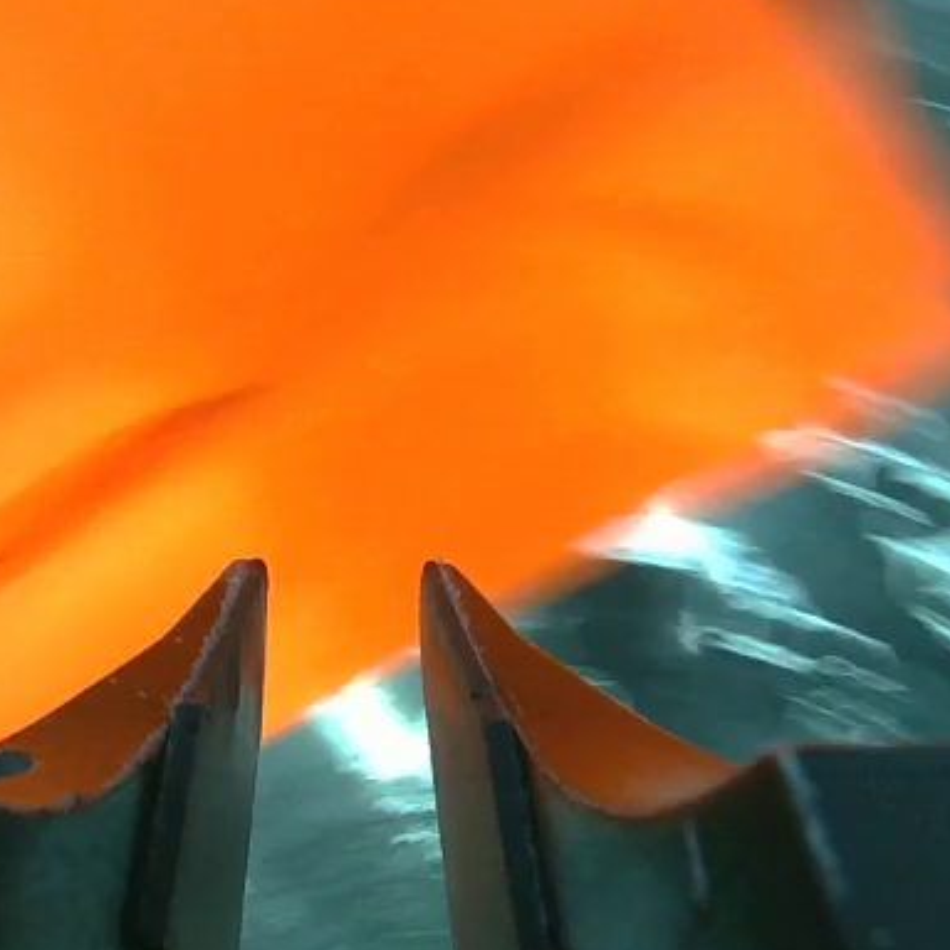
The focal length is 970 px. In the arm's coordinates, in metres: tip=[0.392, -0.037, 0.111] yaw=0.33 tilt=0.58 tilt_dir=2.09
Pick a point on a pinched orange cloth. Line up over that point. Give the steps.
Pinched orange cloth: pixel (345, 218)
Where the gripper would land: (397, 412)
Offset right in the image: about -0.012 m
Offset up in the image: about 0.048 m
Image right, in the arm's axes = (cos(yaw), sin(yaw)) = (cos(0.33), sin(0.33)) = (0.946, 0.324)
Image up, in the arm's axes = (-sin(yaw), cos(yaw)) = (-0.324, 0.946)
Move = offset right * image right + offset up * image up = -0.012 * (0.946, 0.324) + 0.048 * (-0.324, 0.946) = (-0.027, 0.042) m
Target = tip + move = (0.392, -0.037) + (-0.027, 0.042) = (0.365, 0.005) m
Length of the move = sqrt((-0.027)^2 + 0.042^2) = 0.050 m
Lined up before the move (within 0.02 m)? 0.050 >= 0.02, so no
